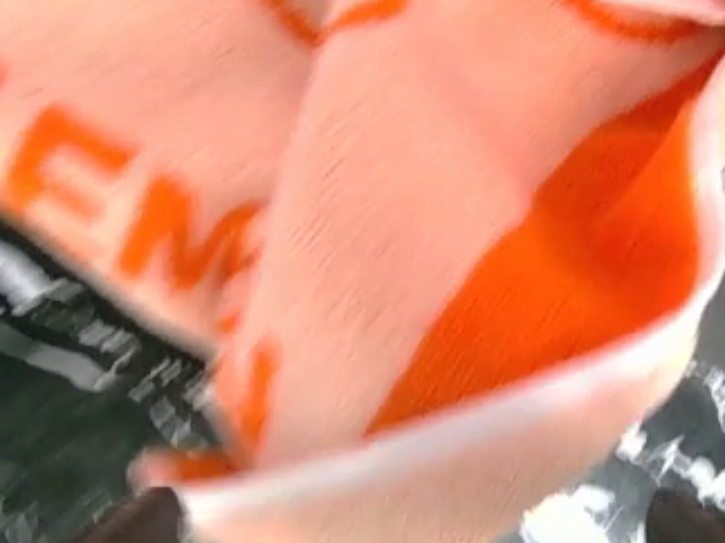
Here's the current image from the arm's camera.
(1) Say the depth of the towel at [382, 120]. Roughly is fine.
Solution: 0.16 m
